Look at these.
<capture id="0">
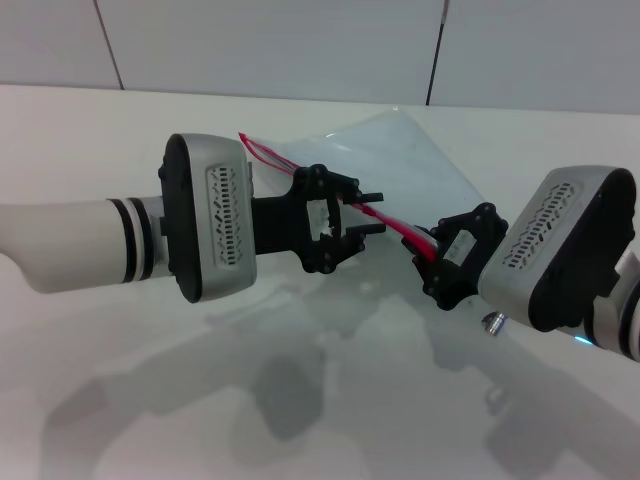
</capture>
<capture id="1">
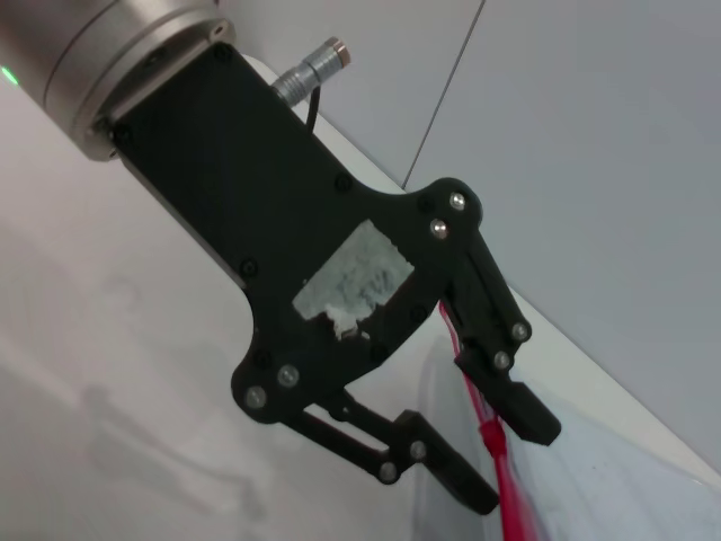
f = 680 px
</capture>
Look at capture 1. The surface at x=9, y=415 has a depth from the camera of 12 inches.
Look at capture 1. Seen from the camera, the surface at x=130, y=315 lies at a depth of 15 inches.
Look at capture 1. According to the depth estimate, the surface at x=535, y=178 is 20 inches from the camera.
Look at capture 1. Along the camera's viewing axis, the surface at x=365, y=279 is 7 inches out.
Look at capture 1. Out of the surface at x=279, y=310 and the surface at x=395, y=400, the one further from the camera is the surface at x=395, y=400.
